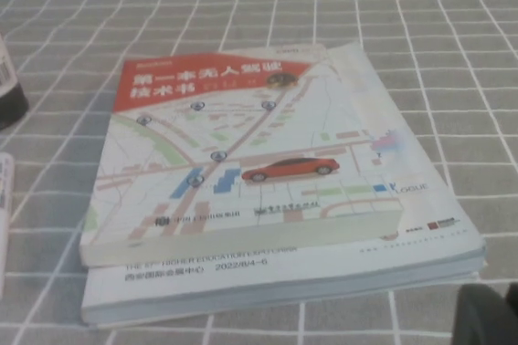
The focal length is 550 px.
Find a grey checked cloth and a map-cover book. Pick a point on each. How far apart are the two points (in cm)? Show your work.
Grey checked cloth: pixel (484, 77), depth ≈ 50.0 cm
Map-cover book: pixel (250, 150), depth ≈ 35.5 cm
Difference in the image plane ≈ 21.8 cm
Depth difference = 50.0 - 35.5 = 14.5 cm
Distance = sqrt(difference in the image plane^2 + depth difference^2) = sqrt(21.8^2 + 14.5^2) = 26.2 cm
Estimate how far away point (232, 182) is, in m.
0.327
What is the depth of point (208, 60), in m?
0.460
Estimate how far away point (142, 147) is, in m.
0.361
